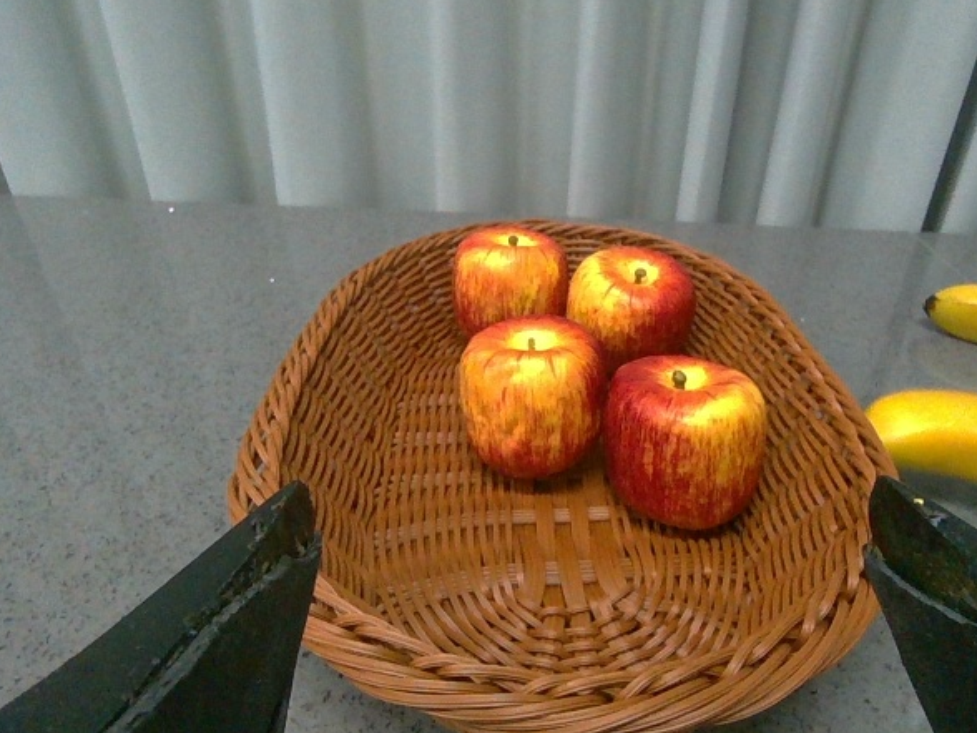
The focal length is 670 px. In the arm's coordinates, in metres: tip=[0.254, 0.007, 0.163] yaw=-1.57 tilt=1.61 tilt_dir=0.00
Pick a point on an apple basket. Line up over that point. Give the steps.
Apple basket: at (492, 604)
Where the gripper would land: below the image
Offset right in the image ≈ -0.015 m
Offset up in the image ≈ 0.091 m
Image right, in the arm's axes = (cos(yaw), sin(yaw)) = (cos(-1.57), sin(-1.57)) = (0.001, -1.000)
Image up, in the arm's axes = (-sin(yaw), cos(yaw)) = (1.000, 0.001)
Move = offset right * image right + offset up * image up = -0.015 * (0.001, -1.000) + 0.091 * (1.000, 0.001) = (0.091, 0.015) m
Target = tip + move = (0.254, 0.007) + (0.091, 0.015) = (0.345, 0.022) m
Length of the move = sqrt(0.091^2 + 0.015^2) = 0.092 m
Lined up to begin with (within 0.02 m)? 0.092 >= 0.02, so no
